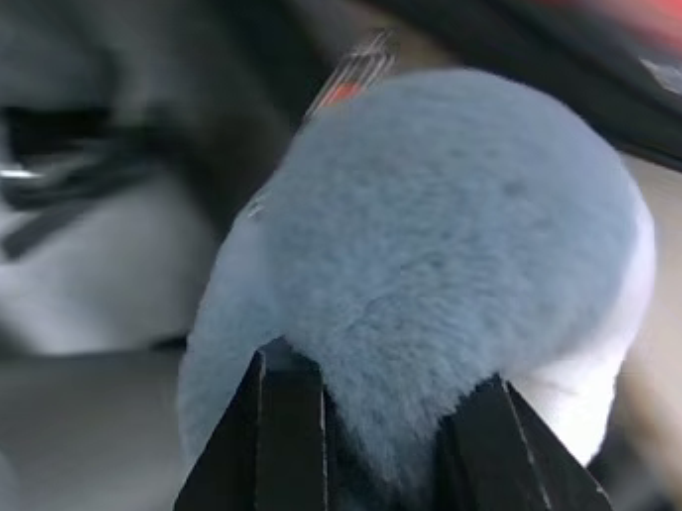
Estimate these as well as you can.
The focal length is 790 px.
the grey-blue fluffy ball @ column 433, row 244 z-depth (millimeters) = 82
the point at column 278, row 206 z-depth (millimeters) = 92
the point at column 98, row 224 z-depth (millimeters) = 833
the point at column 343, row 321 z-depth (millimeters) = 81
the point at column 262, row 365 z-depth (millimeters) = 81
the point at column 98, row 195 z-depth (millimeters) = 833
